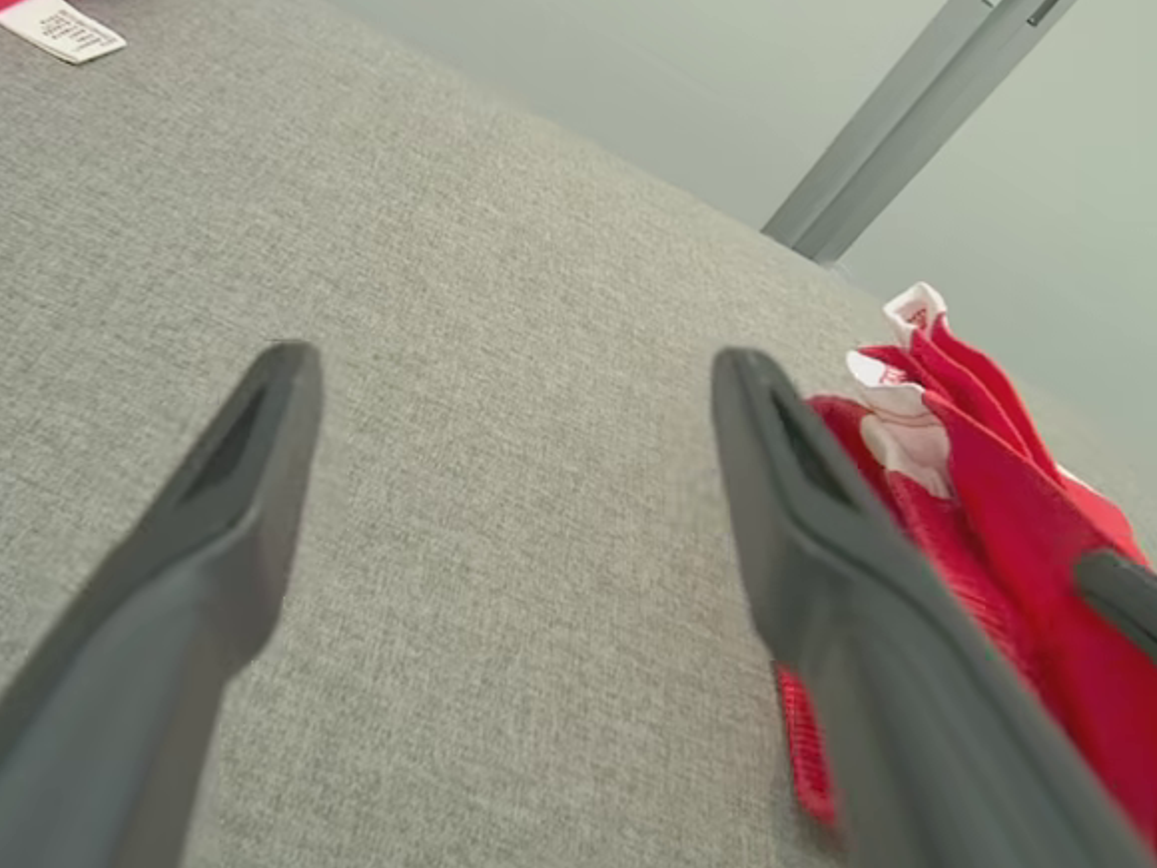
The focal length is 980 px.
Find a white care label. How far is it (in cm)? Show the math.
Location: (44, 20)
Edges: (17, 2), (105, 53)
Span in the image = sqrt((105 - 17)^2 + (53 - 2)^2) = 102 px
Real span: about 3.2 cm
Distance = focal length * real span / span in the image = 980 * 3.2 / 102 = 30.7 cm
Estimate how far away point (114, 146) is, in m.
0.28
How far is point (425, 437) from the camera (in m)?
0.25
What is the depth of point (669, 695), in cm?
22.6
